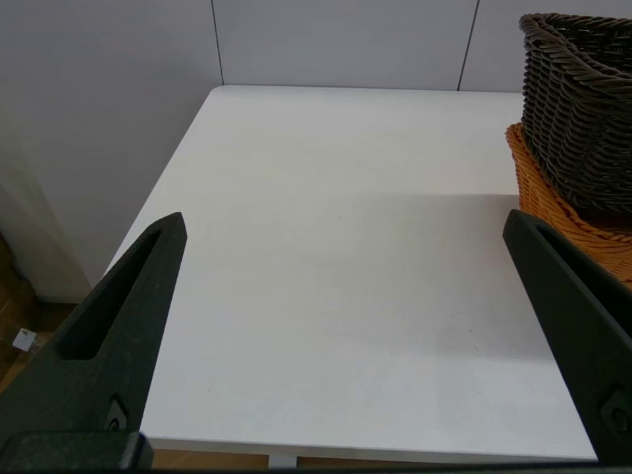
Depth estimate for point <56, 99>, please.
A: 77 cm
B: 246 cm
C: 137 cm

A

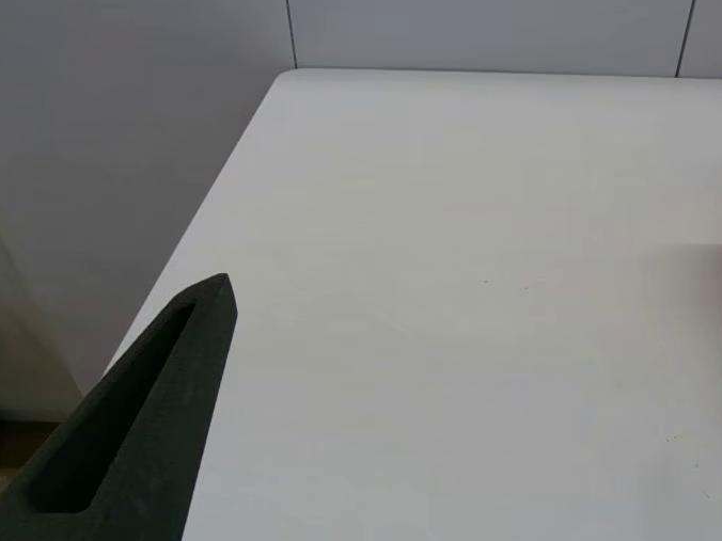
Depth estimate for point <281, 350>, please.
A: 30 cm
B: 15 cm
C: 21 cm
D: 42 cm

D

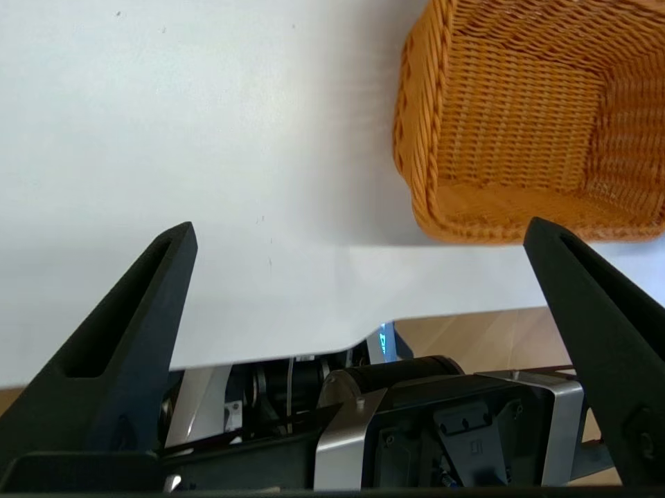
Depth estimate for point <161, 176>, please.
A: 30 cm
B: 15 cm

A

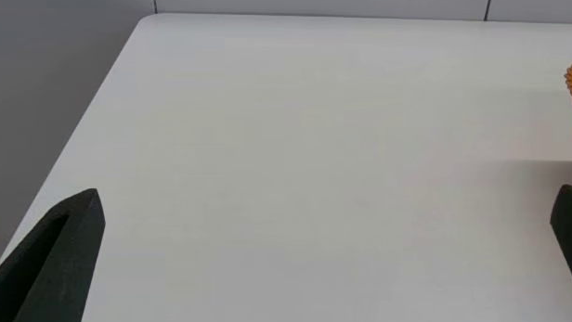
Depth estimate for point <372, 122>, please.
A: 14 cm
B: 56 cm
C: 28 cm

B

